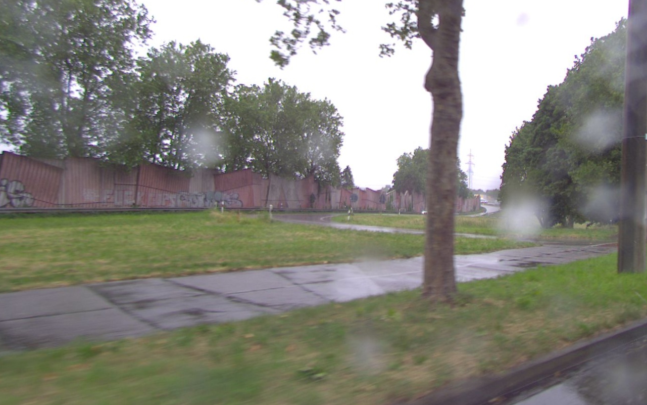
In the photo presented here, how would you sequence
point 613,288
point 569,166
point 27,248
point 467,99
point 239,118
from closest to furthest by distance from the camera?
point 467,99, point 613,288, point 27,248, point 569,166, point 239,118

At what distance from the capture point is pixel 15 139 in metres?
37.2

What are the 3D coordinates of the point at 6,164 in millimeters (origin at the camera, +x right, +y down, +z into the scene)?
(-21574, -2535, 36156)

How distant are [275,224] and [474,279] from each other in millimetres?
18205

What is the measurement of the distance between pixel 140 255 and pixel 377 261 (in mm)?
5791

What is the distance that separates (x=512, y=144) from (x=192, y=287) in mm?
66428

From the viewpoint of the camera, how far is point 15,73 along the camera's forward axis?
38.4 meters

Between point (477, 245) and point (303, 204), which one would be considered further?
point (303, 204)

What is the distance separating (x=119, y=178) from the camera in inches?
1761

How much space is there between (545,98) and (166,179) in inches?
1484

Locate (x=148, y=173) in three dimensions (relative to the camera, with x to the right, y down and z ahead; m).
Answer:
(-15.86, -2.52, 47.32)

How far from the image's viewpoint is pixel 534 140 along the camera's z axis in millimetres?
48763

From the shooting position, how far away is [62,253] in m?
12.9

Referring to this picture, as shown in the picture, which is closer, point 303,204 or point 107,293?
point 107,293

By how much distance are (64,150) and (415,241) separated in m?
36.4

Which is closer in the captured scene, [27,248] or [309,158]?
[27,248]

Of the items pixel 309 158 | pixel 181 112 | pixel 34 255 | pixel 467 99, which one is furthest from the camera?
pixel 309 158

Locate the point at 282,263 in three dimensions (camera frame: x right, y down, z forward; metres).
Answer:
(-0.89, 1.29, 11.19)

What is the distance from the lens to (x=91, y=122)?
4074 centimetres

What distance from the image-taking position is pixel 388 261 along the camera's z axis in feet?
41.1

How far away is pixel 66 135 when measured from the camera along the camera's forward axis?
133ft

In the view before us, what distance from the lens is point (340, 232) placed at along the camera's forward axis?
21.6m

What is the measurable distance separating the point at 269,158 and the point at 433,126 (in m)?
61.4
